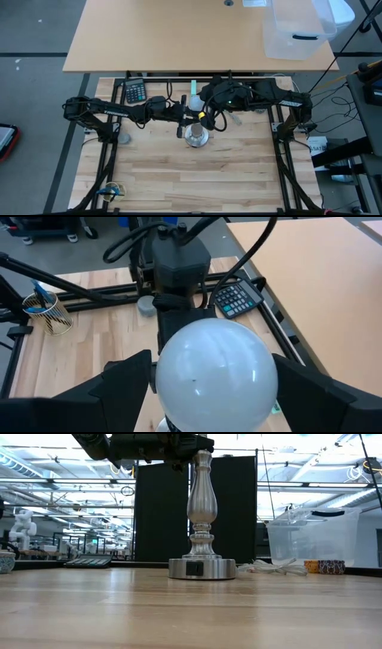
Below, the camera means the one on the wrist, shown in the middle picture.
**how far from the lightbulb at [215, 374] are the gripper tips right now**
1.0 inches

